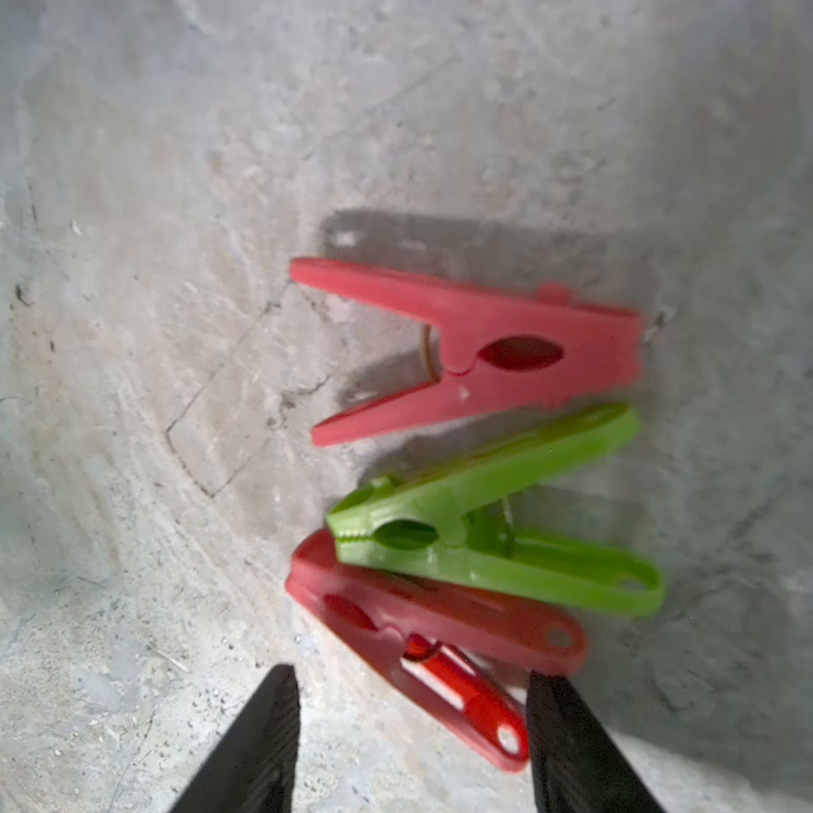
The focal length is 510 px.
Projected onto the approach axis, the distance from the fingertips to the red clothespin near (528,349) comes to 1.0 centimetres.
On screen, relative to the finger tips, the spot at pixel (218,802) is lower.
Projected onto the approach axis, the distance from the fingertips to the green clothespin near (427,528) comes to 1.0 centimetres.
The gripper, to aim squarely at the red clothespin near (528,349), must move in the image up.
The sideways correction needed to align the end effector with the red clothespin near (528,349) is 1.9 centimetres to the right.
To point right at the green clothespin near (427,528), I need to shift 0.5 centimetres to the right and 2.9 centimetres up.
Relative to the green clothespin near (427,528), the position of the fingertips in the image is lower.
